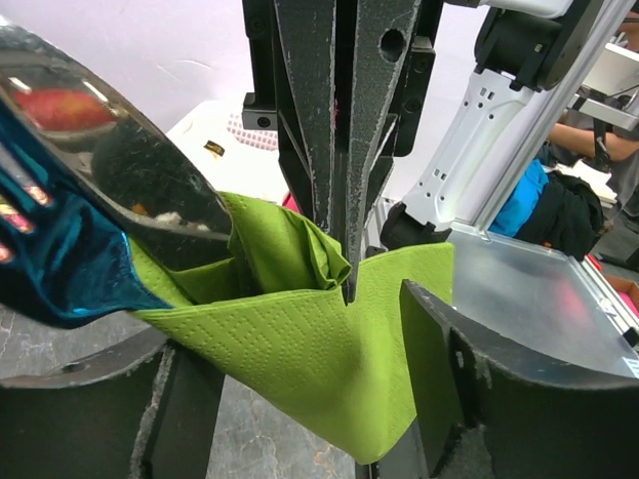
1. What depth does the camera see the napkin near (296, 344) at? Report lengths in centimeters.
roughly 11.1 centimeters
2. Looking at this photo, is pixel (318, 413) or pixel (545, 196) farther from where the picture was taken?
pixel (545, 196)
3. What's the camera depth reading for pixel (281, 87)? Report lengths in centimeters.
roughly 14.2 centimeters
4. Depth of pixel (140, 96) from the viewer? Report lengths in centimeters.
roughly 77.5 centimeters
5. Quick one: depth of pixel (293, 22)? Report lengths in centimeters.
roughly 12.1 centimeters
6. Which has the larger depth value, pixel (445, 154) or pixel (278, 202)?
pixel (278, 202)
